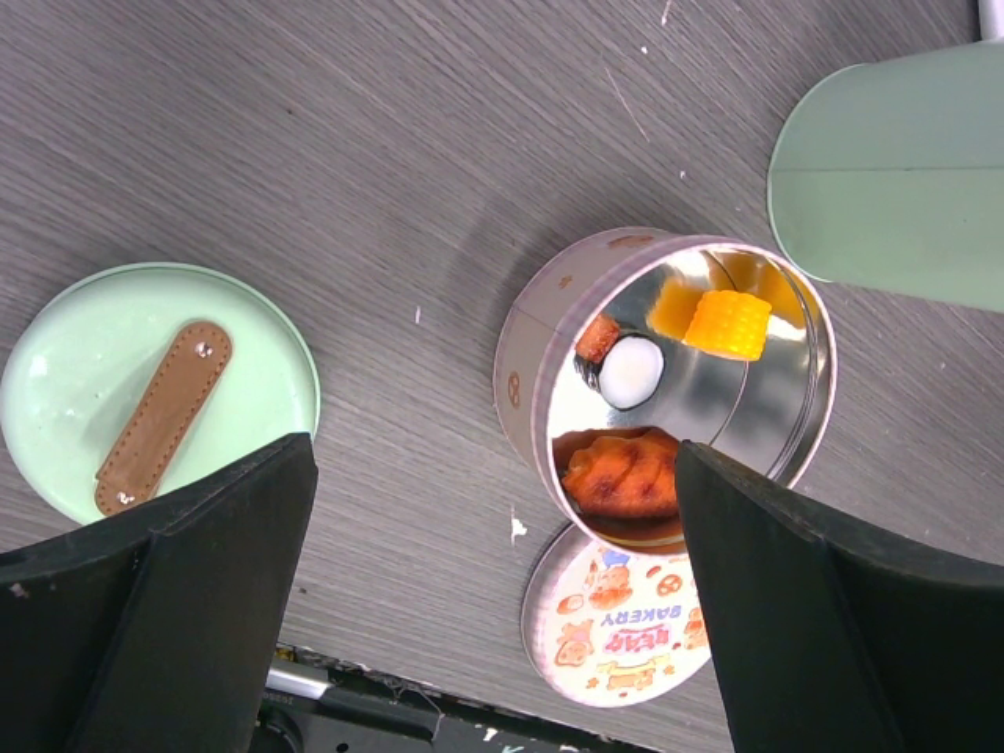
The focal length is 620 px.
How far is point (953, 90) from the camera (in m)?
0.222
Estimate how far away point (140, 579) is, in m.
0.076
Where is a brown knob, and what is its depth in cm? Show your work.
Pixel: (157, 392)
Edges: (137, 407), (185, 433)
Size in pixels = √((185 − 137)² + (433 − 407)²) = 55 px
Actual size ≈ 1.8 cm
Distance = focal length × actual size / size in pixels = 620 × 1.8 / 55 = 20.3 cm
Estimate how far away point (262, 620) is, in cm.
11.6
